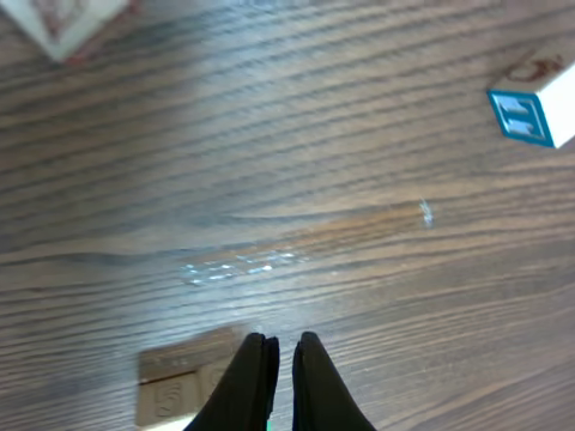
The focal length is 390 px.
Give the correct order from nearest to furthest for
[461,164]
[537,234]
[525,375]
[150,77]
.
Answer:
[150,77], [461,164], [537,234], [525,375]

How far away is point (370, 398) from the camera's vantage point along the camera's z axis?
250mm

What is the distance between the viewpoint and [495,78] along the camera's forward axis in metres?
0.188

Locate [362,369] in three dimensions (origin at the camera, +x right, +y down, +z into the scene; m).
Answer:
(0.045, 0.094, 0.238)

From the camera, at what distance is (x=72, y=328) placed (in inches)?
6.91

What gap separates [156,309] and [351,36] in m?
0.151

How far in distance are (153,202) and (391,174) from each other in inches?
4.41

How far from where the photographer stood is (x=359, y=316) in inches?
8.73

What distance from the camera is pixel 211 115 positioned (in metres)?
0.158

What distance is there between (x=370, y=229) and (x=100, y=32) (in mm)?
147

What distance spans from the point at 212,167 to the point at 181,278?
0.056m

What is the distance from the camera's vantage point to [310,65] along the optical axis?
0.531ft

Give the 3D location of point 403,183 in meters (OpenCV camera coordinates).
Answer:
(0.057, -0.016, 0.196)

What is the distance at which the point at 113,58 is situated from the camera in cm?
14.0

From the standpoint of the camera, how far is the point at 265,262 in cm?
19.1

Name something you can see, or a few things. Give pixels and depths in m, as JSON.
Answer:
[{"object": "tan block", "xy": [181, 382], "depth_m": 0.198}]

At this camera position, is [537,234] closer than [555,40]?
No

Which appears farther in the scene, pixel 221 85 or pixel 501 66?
pixel 501 66
